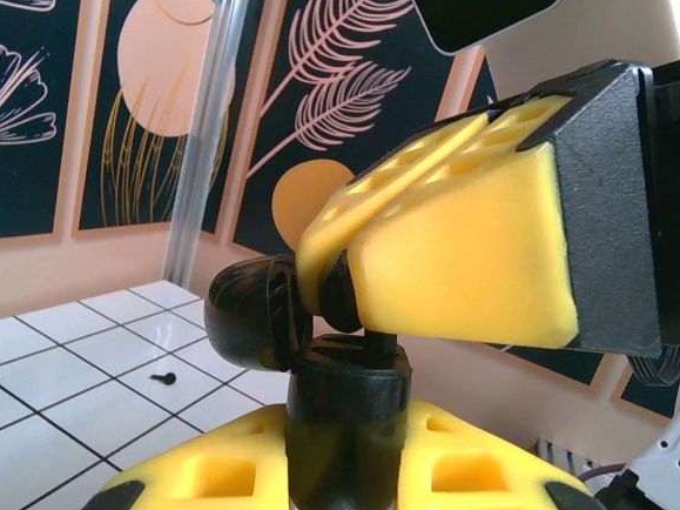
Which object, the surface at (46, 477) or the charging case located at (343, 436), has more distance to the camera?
surface at (46, 477)
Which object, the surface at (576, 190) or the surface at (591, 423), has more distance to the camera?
surface at (591, 423)
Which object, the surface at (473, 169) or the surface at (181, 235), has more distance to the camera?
surface at (181, 235)
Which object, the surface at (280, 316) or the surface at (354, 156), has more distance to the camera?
surface at (354, 156)
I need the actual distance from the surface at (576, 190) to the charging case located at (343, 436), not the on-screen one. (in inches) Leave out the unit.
2.1
